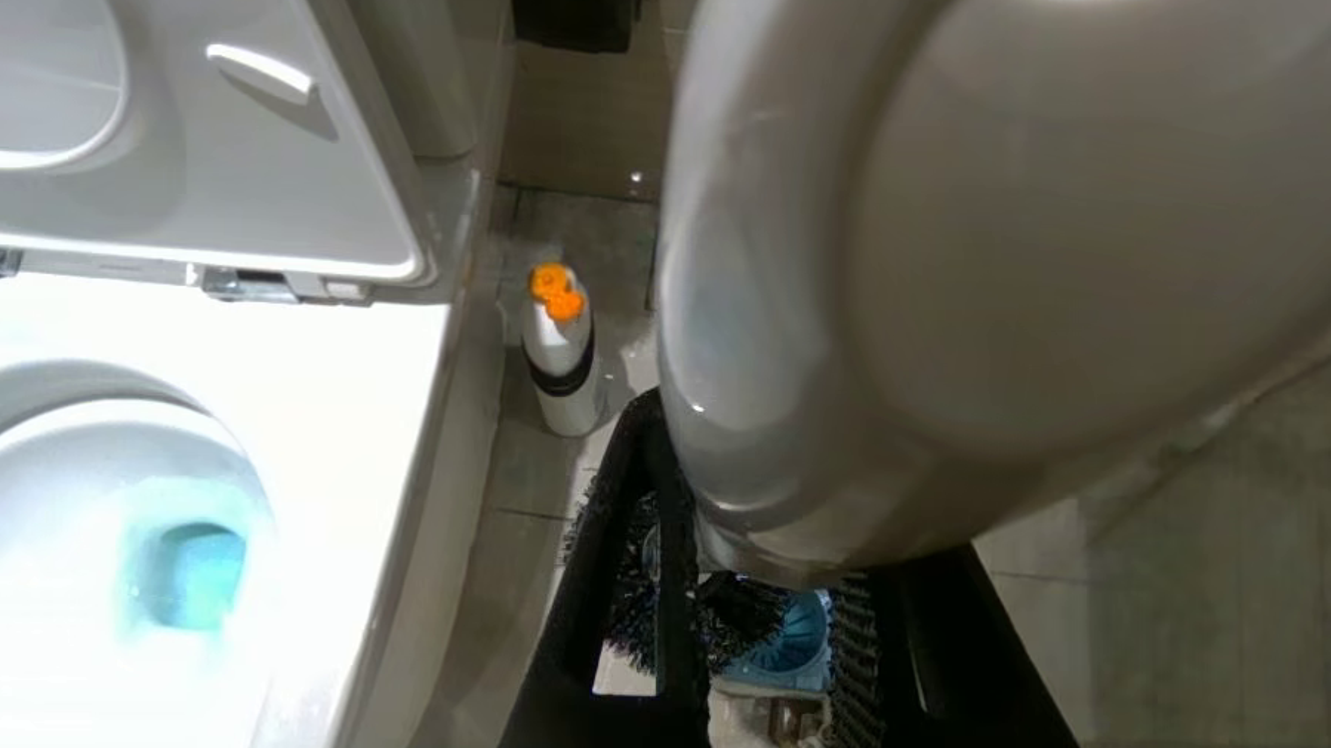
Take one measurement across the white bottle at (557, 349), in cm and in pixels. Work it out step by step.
Real span ≈ 6.0 cm
Endpoints: (524, 354), (596, 344)
Apparent span = √((596 − 524)² + (354 − 344)²) = 73 px
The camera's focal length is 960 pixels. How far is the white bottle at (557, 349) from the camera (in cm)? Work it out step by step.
Distance = focal length × real span / apparent span = 960 × 6.0 / 73 = 78.9 cm
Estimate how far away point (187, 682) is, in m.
0.683
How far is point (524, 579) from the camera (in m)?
0.952
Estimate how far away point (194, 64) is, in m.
0.406
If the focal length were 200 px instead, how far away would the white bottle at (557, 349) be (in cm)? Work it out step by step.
Distance = focal length × real span / apparent span = 200 × 6.0 / 73 = 16.4 cm
